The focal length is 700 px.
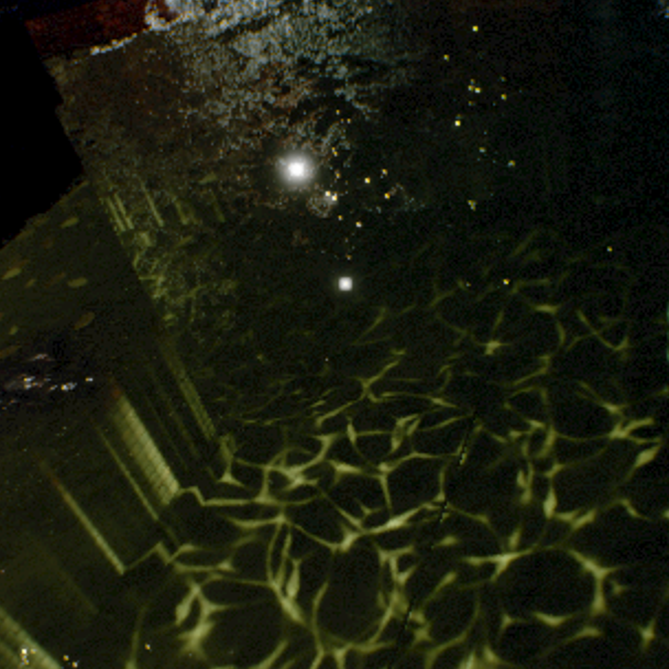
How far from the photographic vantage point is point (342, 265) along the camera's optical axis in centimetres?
1076

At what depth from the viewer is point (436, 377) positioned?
859 centimetres

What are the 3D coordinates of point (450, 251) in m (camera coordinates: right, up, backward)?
(1.58, 1.10, -10.11)

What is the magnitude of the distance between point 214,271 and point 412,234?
3396mm

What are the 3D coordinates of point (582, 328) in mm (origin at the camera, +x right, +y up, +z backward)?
(2925, 20, -8616)

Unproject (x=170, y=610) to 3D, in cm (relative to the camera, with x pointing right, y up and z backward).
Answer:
(-151, -254, -614)

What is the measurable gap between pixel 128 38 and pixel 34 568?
8085 mm

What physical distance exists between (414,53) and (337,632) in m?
6.99

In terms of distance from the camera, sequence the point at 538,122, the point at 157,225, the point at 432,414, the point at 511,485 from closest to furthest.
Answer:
the point at 511,485, the point at 432,414, the point at 538,122, the point at 157,225

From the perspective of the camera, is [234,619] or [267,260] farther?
[267,260]

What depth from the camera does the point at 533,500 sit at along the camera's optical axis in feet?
23.1

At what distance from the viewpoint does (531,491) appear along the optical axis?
713 cm

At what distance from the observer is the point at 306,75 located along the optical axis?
10.2m

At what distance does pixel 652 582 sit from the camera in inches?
240

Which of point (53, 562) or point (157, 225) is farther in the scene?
point (157, 225)

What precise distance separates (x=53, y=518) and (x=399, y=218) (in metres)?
6.78

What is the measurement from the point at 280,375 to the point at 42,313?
4.34 meters

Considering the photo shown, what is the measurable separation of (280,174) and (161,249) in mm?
2806

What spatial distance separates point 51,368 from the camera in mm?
5544

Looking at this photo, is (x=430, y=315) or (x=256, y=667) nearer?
(x=256, y=667)

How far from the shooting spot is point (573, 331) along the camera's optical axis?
340 inches

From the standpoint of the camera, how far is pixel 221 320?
1103 cm

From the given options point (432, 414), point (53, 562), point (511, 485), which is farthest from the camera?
point (432, 414)
